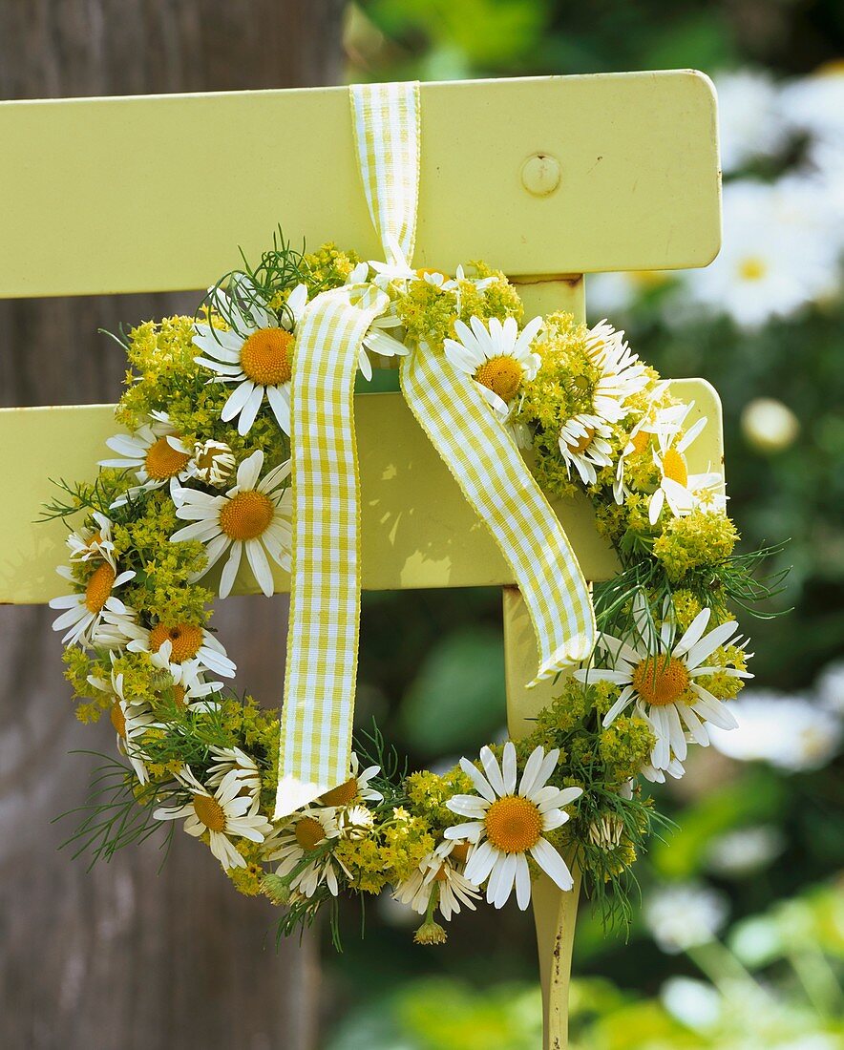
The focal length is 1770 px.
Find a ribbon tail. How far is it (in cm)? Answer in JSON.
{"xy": [325, 550], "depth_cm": 64.9}
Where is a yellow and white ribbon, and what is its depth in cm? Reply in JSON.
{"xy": [338, 478], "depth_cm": 64.9}
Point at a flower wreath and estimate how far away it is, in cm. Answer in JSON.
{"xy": [243, 512], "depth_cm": 66.4}
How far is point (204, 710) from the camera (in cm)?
65.5
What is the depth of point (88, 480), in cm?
69.5
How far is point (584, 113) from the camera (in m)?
0.690
